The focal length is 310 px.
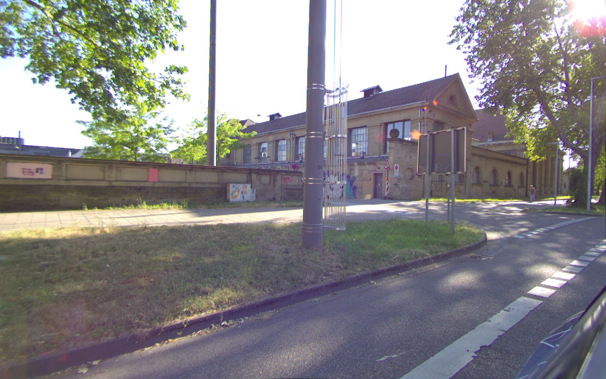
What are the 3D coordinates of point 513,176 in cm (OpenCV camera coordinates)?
(2819, -124, 4104)

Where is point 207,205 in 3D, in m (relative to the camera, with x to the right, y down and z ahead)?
(-3.71, 0.75, 12.72)

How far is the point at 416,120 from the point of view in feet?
88.3

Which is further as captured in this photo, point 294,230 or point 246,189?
point 246,189

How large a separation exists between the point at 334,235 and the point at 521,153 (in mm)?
49998

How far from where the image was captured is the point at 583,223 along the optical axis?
1241 centimetres

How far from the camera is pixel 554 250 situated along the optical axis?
7.27 metres

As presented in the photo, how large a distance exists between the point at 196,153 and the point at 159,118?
598 centimetres

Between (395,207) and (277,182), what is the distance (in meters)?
6.08

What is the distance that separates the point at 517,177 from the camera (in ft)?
136

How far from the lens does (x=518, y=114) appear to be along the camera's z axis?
1364 inches

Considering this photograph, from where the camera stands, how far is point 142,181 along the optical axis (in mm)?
12470

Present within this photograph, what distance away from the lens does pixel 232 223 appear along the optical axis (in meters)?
8.64

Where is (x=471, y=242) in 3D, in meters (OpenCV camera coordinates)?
(4.13, 1.31, 7.52)

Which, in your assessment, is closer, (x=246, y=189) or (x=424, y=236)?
(x=424, y=236)

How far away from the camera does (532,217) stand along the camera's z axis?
13.9 m

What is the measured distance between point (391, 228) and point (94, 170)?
10573mm

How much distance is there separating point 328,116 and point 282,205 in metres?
7.40

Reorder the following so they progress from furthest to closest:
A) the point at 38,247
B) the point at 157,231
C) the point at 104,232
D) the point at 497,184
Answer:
1. the point at 497,184
2. the point at 157,231
3. the point at 104,232
4. the point at 38,247

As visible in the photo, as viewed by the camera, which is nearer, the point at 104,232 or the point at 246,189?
the point at 104,232

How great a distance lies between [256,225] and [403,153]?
18.4 m

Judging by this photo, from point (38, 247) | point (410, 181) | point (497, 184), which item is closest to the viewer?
point (38, 247)

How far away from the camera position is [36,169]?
410 inches
